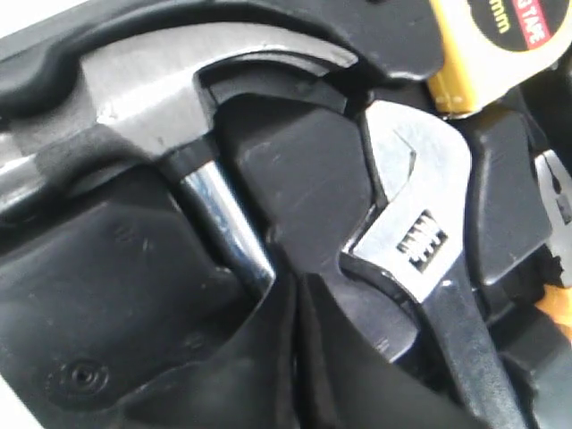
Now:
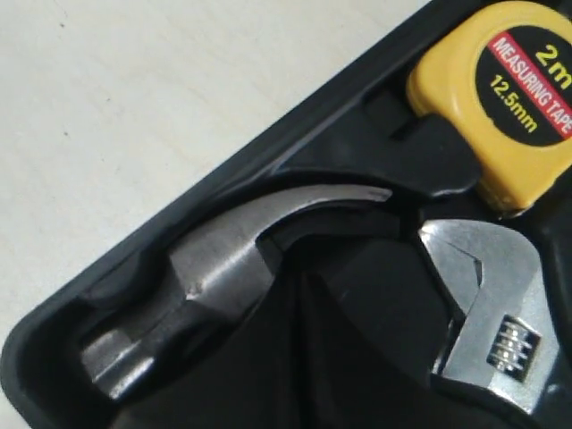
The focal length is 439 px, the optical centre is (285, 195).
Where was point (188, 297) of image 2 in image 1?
[99, 119]
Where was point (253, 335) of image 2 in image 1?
on the gripper
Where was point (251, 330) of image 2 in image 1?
on the gripper
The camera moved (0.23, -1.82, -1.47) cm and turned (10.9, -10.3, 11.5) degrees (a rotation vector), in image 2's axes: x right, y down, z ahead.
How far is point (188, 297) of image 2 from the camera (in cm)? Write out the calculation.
Match in image 1: (99, 119)
Lens distortion: small
Corrected for the turn = (99, 119) rotated by (-10.9, 10.3, -11.5) degrees = (185, 233)
Disparity in y = 233 − 297 = -64 px
Pixels from centre = 233 − 195 = 38 px
Depth = (focal length × move down − pixels from centre × move ahead) ÷ disparity = (439 × (-1.82) − 38 × (-1.47)) ÷ (-64) = (-798.98 − (-55.86)) ÷ (-64) = -743.12 ÷ (-64) = 11.6 cm
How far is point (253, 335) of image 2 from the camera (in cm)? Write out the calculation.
Match in image 1: it moves with the camera, so can't triangulate
Depth by eye ≈ 8.3 cm
